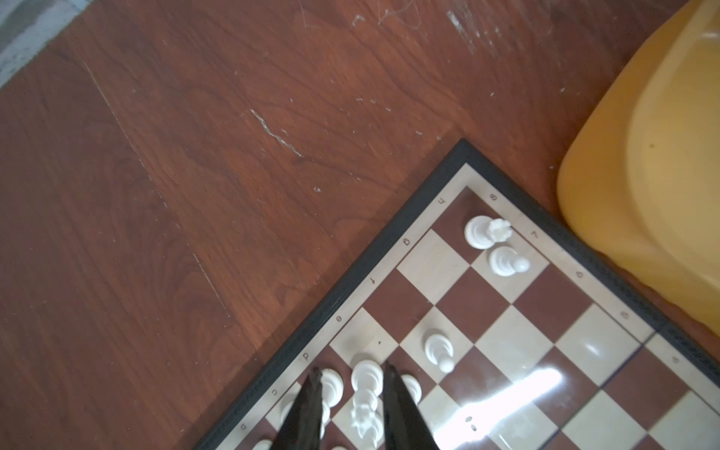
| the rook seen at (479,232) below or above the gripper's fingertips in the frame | above |
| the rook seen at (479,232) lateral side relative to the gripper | right |
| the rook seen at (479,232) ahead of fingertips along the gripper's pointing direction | 70 mm |
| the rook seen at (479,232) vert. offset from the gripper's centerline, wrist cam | 23 mm up |
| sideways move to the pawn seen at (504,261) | 88 mm to the right |
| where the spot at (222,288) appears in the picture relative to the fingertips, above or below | above |
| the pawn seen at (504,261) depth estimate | 145 mm |
